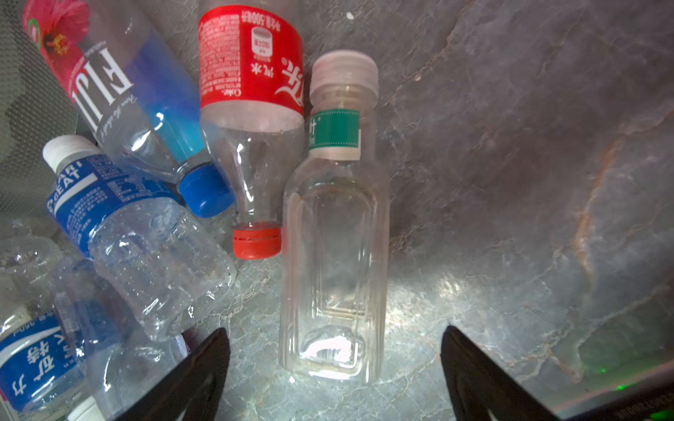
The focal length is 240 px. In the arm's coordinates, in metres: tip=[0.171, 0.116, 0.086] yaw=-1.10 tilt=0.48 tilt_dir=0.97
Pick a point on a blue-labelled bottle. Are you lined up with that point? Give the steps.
Blue-labelled bottle: at (118, 212)
Going straight down, the gripper lands at: (361, 275)
Gap right in the picture ≈ -0.148 m
Gap up in the picture ≈ 0.044 m
Picture right, in the arm's axes = (cos(yaw), sin(yaw)) = (cos(-1.10), sin(-1.10)) = (0.454, -0.891)
Picture up, in the arm's axes = (-sin(yaw), cos(yaw)) = (0.891, 0.454)
Move = gap right * picture right + gap up * picture up = -0.148 * (0.454, -0.891) + 0.044 * (0.891, 0.454) = (-0.028, 0.152) m
New position = tip + move = (0.171, 0.116) + (-0.028, 0.152) = (0.143, 0.268) m
Length of the move = sqrt((-0.028)^2 + 0.152^2) = 0.155 m
Lined up (within 0.02 m)? 0.155 >= 0.02, so no
